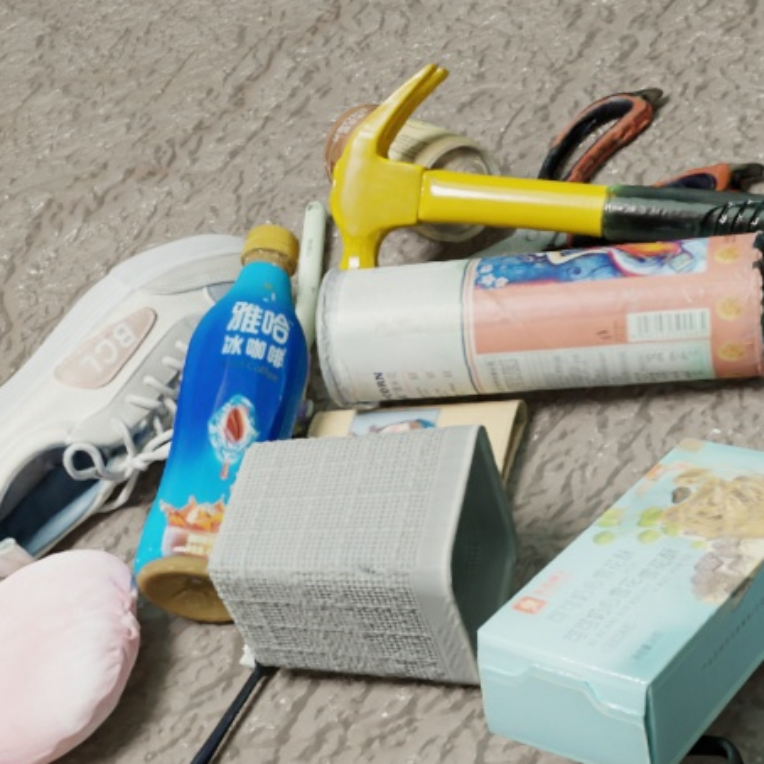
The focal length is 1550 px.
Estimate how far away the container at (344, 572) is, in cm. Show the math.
Edges: (209, 556), (515, 556)
Actual span ≈ 13.7 cm
Span in pixels = 515 - 209 = 306 px
Depth = focal length × actual span / span in pixels = 1550 × 13.7 / 306 = 69.4 cm
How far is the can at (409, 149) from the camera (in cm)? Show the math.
Edges: (335, 119), (496, 173)
Actual span ≈ 9.8 cm
Span in pixels = √((496 - 335)² + (173 - 119)²) = 170 px
Depth = focal length × actual span / span in pixels = 1550 × 9.8 / 170 = 89.4 cm
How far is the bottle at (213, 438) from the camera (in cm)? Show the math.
Edges: (280, 226), (180, 617)
Actual span ≈ 20.6 cm
Span in pixels = √((280 - 180)² + (617 - 226)²) = 404 px
Depth = focal length × actual span / span in pixels = 1550 × 20.6 / 404 = 79.0 cm
